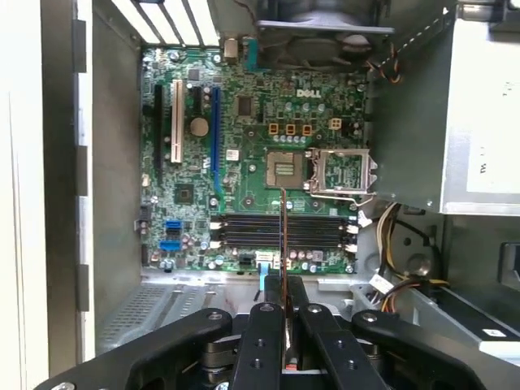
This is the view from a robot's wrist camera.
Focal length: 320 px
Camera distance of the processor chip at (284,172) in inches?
14.1 inches
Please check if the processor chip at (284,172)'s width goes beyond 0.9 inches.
yes
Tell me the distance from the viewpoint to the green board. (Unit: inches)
14.1 inches
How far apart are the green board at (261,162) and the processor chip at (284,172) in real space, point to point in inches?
1.1 inches
